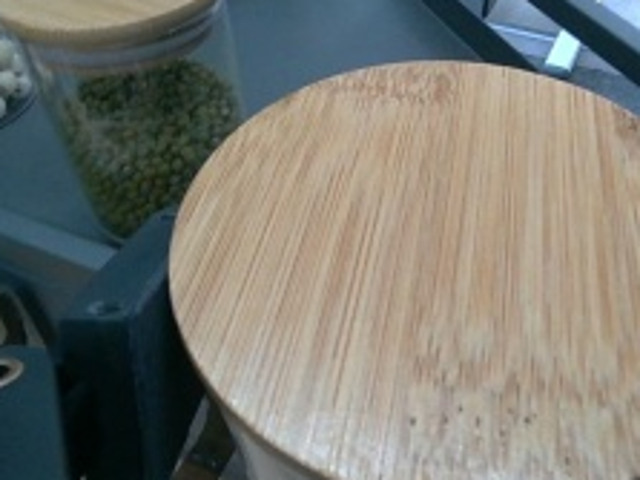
Query: delta depth the point at x=345, y=18 vs the point at x=124, y=73 (mm)?
Result: 162mm
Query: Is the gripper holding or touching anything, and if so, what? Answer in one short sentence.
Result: It's not clear whether it is gripping anything, but its dark parts are right beside the container with the round lid.
Query: How far back from the lens is the spot at pixel x=187, y=70 (mm)?
Result: 190mm
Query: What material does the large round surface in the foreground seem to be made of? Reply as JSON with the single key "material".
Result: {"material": "bamboo or wood"}
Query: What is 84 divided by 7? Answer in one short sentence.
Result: 84 divided by 7 is 12.
Query: Which is the more faraway one, the spot at pixel x=256, y=145 or the spot at pixel x=472, y=50?
Result: the spot at pixel x=472, y=50
Query: Give me the range from the camera to the spot at pixel x=426, y=10. In mm, please.
Result: 344mm
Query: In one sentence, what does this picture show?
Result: A close-up view from above of a round, light-brown lid with a streaky grain, with a clear jar of small green beans or peas behind it and dark gripper parts at the lower left.
